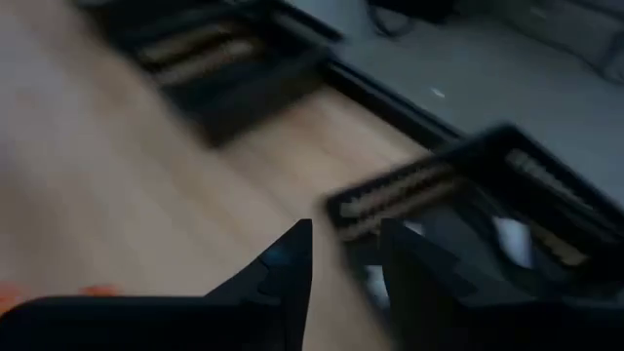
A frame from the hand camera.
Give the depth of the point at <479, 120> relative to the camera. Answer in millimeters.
1536 mm
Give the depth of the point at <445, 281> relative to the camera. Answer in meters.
0.064 m
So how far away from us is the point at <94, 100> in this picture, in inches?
11.0 in
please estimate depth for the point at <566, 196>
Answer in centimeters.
20.1 cm
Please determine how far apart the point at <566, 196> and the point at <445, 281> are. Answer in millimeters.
192 mm
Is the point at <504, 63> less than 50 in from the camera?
nope
